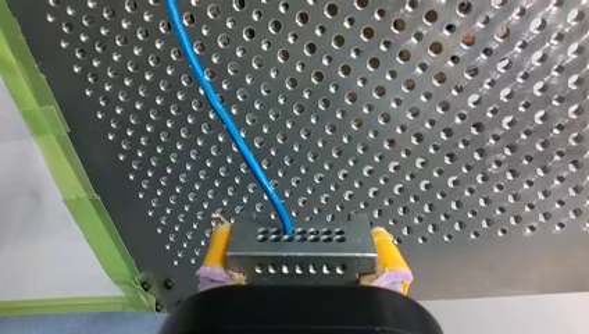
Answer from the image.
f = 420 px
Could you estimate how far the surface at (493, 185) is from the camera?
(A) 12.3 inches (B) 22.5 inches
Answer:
(A)
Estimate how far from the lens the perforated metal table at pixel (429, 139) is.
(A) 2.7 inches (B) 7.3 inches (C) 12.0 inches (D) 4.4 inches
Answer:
(C)
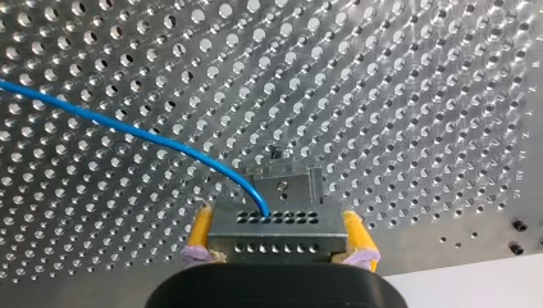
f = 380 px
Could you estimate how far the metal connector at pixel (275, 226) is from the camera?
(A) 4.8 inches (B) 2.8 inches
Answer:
(A)
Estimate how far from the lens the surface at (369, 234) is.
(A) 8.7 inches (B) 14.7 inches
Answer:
(B)
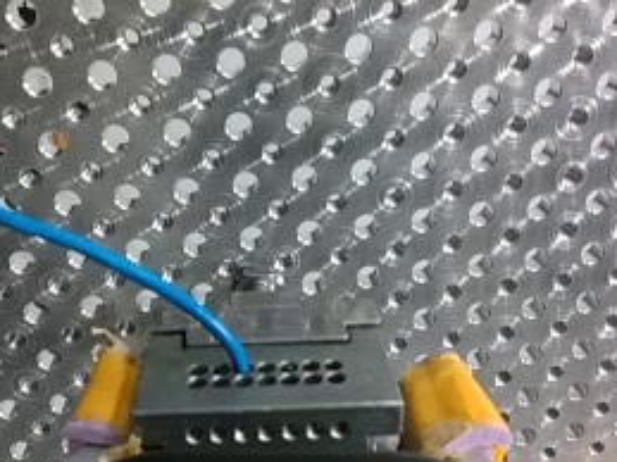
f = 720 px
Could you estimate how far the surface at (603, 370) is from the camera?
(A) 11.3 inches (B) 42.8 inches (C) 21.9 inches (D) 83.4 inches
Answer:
(A)
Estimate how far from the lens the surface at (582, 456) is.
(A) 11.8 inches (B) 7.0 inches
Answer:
(A)
